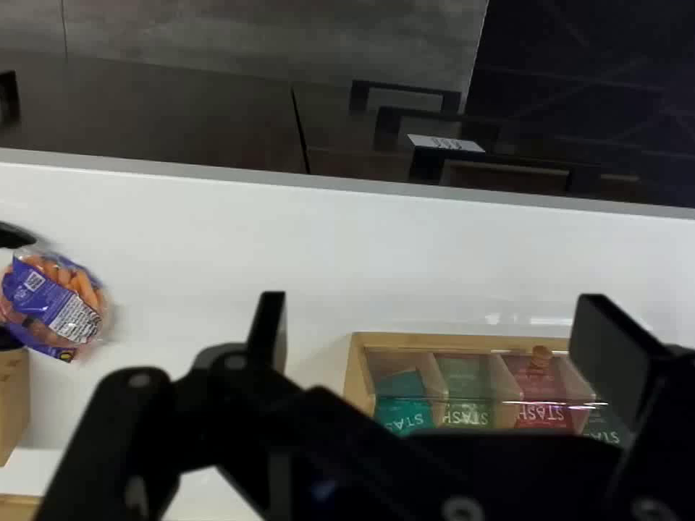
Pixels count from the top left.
[INFO] camera range to pixel (310, 74): 145 centimetres.
[INFO] sensor-to-pixel (32, 490) distance: 56 centimetres.
[INFO] closer: the small wooden box at (12, 404) or pixel (470, 60): The small wooden box at (12, 404).
